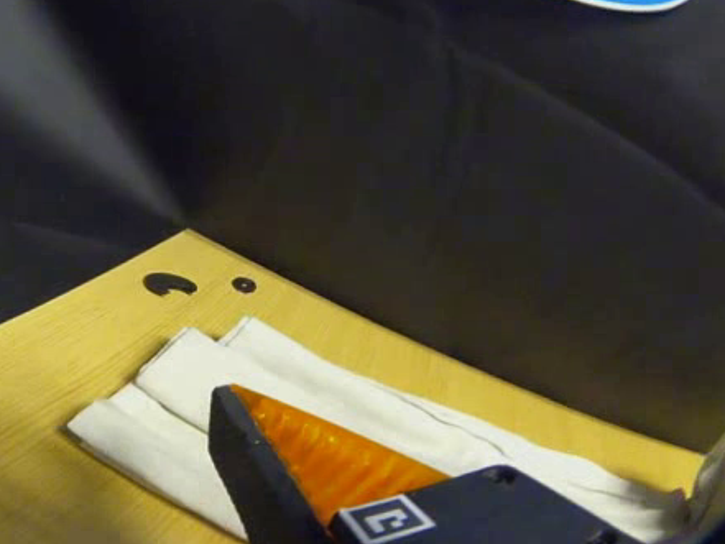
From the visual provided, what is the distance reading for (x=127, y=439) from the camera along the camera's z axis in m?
0.249

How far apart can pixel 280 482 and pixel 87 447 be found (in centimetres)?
17.6

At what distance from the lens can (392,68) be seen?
1.167 ft

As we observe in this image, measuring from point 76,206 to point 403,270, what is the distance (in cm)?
31.5

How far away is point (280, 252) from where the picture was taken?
0.497 meters

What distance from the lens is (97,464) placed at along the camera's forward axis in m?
0.230

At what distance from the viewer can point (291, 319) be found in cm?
45.4

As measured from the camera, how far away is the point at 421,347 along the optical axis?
51.4 cm

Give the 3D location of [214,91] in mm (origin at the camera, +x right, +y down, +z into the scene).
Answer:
(-114, -166, 391)

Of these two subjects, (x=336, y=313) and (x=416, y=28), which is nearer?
(x=416, y=28)

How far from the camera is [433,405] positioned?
0.400 metres

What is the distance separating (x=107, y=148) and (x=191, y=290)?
6.75 inches

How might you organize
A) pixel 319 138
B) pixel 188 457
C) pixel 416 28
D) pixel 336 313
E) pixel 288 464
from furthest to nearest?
1. pixel 336 313
2. pixel 319 138
3. pixel 416 28
4. pixel 188 457
5. pixel 288 464

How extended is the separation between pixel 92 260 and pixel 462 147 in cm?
36.9

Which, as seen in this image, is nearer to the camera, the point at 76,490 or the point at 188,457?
the point at 76,490

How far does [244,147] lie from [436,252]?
194 mm

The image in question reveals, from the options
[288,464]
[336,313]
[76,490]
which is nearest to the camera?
[288,464]

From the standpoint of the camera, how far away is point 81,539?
18.9cm

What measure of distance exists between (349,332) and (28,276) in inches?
12.82

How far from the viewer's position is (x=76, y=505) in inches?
7.98

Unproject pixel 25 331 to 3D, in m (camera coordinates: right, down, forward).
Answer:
(-0.198, 0.050, 0.273)

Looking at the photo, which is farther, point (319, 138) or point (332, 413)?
point (319, 138)

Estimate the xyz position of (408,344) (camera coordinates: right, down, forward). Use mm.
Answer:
(48, 77, 502)
